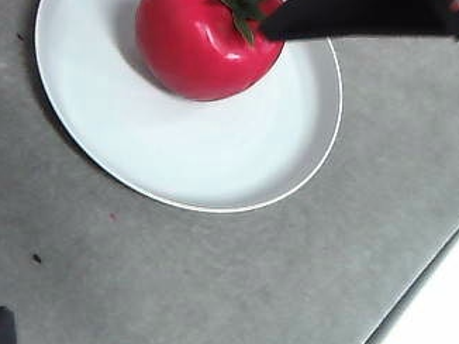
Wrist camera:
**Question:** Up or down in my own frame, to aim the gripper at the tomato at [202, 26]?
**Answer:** Up

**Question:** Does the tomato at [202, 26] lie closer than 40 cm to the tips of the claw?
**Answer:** Yep

